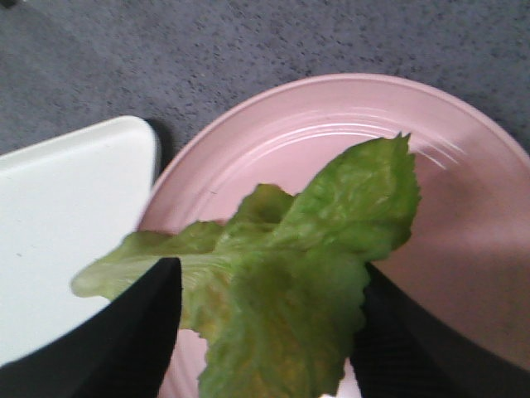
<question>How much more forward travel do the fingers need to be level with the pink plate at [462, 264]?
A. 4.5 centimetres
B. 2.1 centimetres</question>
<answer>A</answer>
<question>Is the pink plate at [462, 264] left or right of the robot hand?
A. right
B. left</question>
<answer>A</answer>
